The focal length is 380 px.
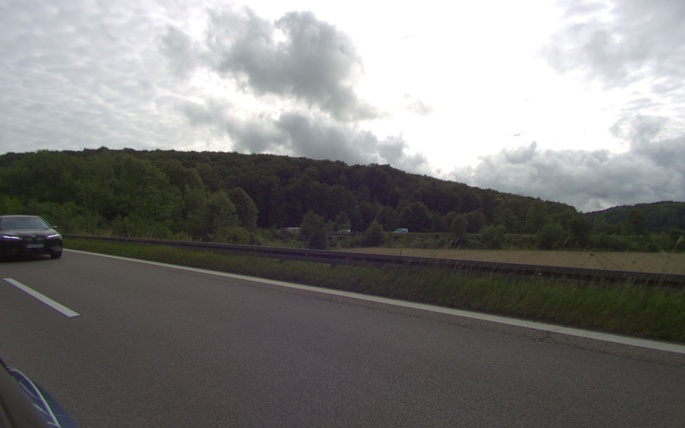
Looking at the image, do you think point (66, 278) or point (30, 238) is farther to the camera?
point (30, 238)

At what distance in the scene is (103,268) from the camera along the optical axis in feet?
37.9

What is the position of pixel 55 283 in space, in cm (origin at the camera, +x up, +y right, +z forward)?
(-159, -677, 883)

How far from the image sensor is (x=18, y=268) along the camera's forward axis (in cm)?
1195

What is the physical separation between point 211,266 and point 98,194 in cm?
8228

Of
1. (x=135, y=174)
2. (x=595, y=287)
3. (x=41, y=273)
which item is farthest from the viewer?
(x=135, y=174)

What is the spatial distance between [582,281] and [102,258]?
1631cm

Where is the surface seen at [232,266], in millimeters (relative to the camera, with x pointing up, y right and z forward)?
(-1432, -3121, 10570)

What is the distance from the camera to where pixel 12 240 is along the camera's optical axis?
15.4 m

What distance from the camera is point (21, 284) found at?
28.8ft

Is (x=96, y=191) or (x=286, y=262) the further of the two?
(x=96, y=191)

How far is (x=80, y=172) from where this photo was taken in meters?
74.8

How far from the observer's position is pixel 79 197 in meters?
73.1

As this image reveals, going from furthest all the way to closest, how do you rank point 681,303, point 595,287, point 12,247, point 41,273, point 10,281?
point 12,247
point 41,273
point 10,281
point 595,287
point 681,303

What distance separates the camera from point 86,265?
40.1ft

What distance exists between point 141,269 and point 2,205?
81.5 meters

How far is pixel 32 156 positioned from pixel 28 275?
7816 centimetres

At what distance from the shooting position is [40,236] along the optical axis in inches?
642

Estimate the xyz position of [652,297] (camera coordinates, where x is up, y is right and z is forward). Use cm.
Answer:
(-103, 393, 478)

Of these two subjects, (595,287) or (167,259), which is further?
(167,259)

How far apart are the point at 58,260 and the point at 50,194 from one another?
6892 centimetres

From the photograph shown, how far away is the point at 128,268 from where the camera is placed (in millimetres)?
11284

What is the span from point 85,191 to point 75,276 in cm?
7758
